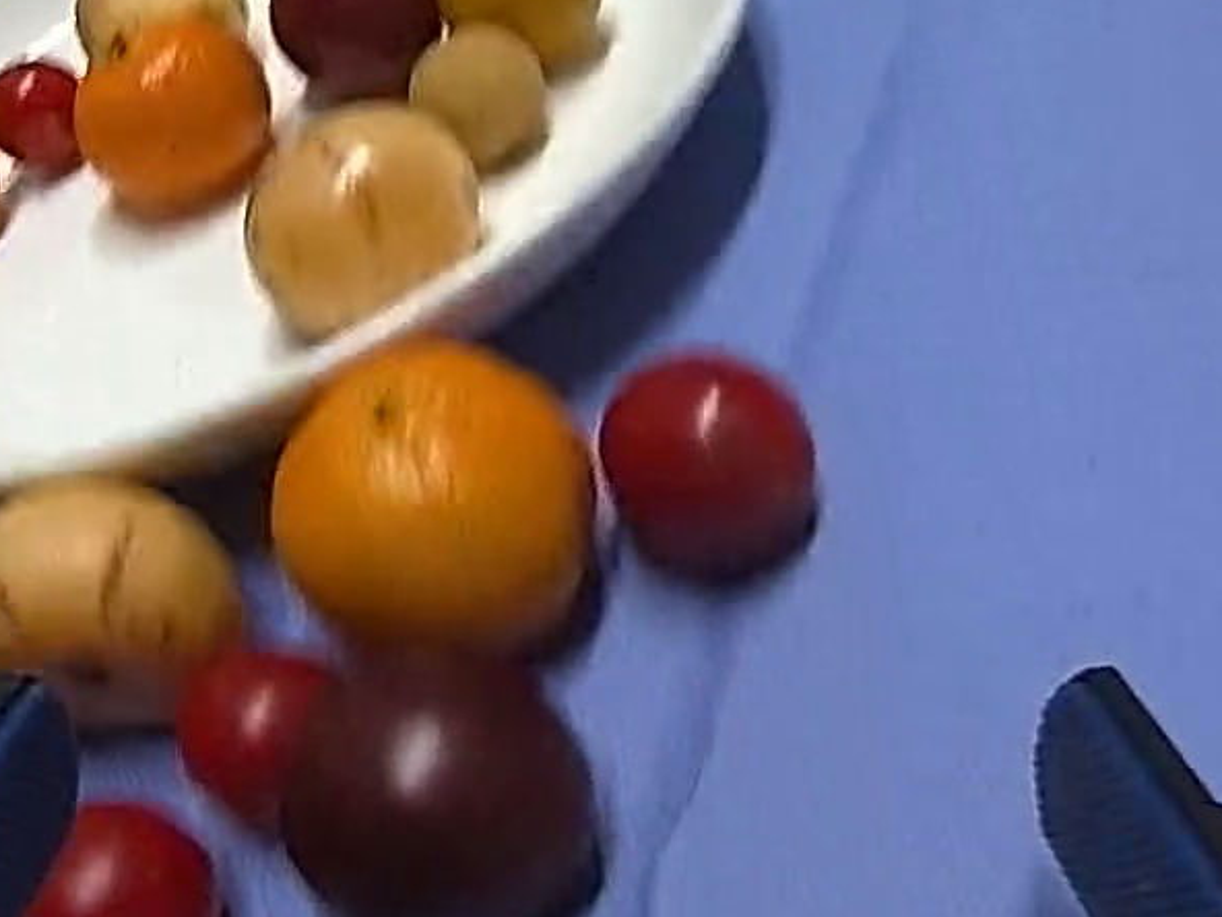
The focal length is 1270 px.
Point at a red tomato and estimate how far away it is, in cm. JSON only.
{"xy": [702, 443], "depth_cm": 17.6}
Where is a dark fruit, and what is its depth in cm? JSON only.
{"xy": [440, 796], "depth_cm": 14.1}
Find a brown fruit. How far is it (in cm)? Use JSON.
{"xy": [95, 591], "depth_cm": 17.1}
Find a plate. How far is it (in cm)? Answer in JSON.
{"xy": [95, 339], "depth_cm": 26.3}
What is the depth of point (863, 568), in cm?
18.4
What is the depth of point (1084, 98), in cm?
24.5
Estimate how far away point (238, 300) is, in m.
0.258
